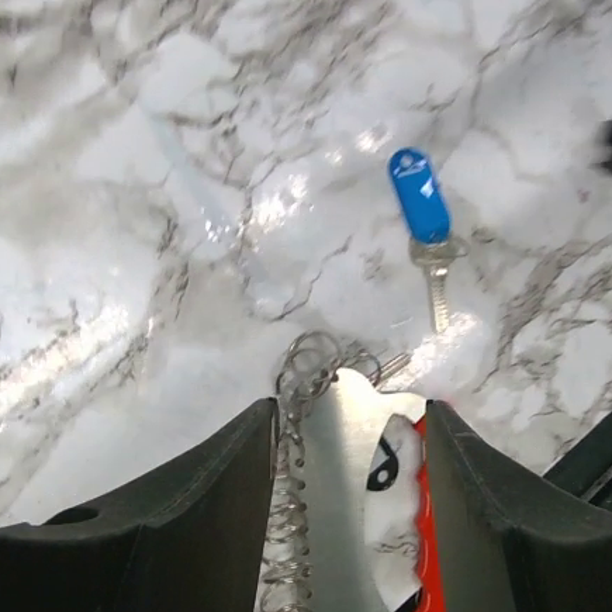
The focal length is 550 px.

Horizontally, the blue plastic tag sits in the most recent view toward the right.
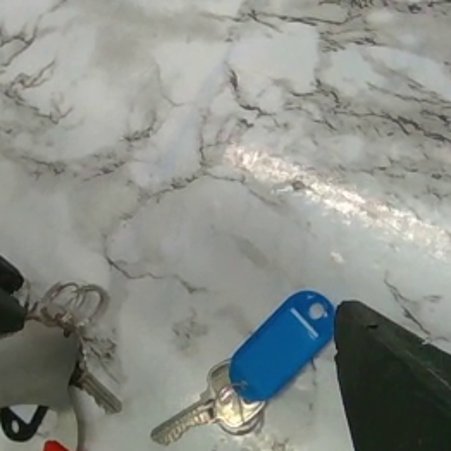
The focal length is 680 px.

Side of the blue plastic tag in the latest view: right.
